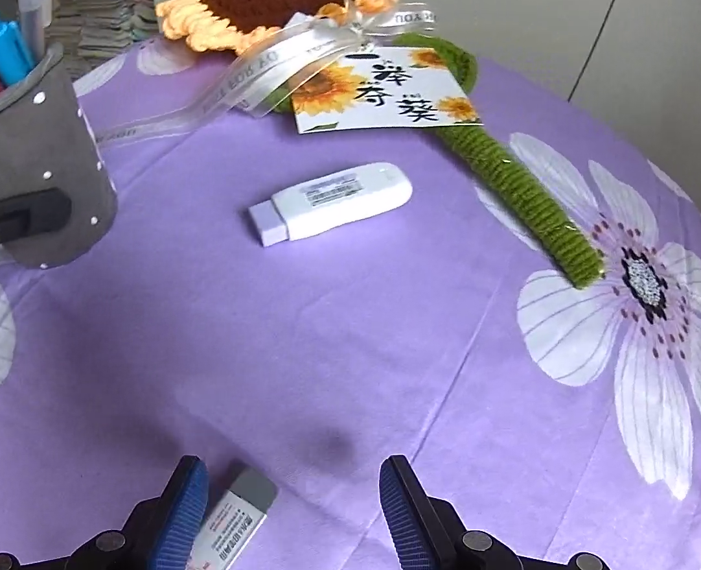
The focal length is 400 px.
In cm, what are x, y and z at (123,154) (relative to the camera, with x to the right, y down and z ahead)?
(-13.6, -8.8, 21.2)

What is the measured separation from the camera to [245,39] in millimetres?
256

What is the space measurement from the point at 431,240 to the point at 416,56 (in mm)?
150

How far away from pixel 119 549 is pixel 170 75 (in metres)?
0.331

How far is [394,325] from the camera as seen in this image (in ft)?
0.554

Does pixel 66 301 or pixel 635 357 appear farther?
pixel 635 357

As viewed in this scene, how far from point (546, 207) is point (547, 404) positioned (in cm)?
10.7

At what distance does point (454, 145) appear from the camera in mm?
229

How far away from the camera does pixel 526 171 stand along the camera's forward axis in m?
0.211

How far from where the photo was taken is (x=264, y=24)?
259mm

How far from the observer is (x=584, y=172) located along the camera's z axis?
271 millimetres

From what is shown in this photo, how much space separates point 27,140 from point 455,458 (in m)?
0.210

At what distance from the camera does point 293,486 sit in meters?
0.126

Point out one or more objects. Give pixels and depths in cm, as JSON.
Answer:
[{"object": "white correction-tape-like stick", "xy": [332, 203], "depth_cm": 18.0}, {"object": "card", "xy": [383, 93], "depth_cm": 22.7}, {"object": "white eraser", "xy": [228, 546], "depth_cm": 11.0}, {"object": "green stem", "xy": [526, 190], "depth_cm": 20.6}]

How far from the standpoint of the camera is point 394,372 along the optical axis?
0.157m

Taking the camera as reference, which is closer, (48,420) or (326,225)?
(48,420)

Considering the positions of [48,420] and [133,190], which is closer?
[48,420]

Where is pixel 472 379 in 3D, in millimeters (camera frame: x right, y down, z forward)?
(52, 38, 161)
